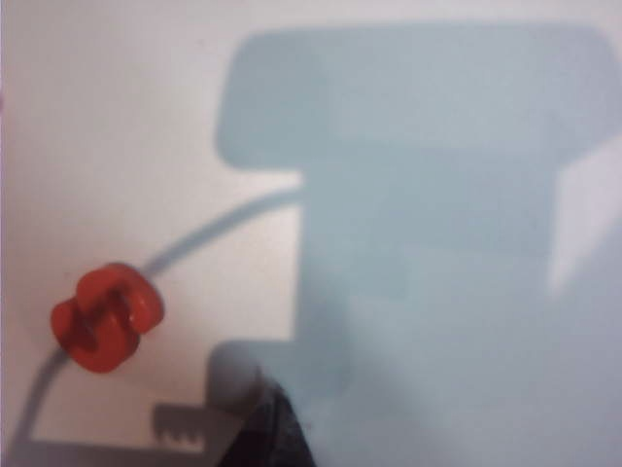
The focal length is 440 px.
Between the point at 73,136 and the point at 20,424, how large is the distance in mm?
73

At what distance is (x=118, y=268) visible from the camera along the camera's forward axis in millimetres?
99

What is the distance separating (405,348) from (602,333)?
4.1 cm

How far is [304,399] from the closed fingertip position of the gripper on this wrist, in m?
0.009

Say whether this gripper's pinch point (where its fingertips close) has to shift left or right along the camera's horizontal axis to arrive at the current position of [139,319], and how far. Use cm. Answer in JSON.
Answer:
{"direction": "left", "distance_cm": 3.1}

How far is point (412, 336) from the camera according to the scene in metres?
0.10

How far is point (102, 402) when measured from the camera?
0.11m

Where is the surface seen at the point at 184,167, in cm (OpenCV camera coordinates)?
(-2.9, -1.4, 9.7)

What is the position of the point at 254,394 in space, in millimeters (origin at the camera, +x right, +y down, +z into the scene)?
(-15, 38, 103)

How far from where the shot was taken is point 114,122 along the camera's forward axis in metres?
0.10

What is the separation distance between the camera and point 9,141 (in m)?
0.10

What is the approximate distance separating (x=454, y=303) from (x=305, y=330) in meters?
0.03

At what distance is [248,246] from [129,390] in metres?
0.05

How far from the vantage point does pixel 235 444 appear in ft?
0.26

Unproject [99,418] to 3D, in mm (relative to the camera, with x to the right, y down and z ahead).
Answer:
(-53, 45, 108)

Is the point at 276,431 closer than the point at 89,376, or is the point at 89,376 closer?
the point at 276,431

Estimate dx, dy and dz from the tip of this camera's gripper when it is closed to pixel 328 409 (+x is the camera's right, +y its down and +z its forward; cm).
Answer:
(1.2, 0.4, 0.7)

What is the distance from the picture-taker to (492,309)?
3.76 inches

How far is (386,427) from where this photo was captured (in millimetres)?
102

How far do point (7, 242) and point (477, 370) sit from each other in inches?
4.37

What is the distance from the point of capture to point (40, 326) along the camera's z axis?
10.5 cm

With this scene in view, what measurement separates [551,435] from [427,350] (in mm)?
34
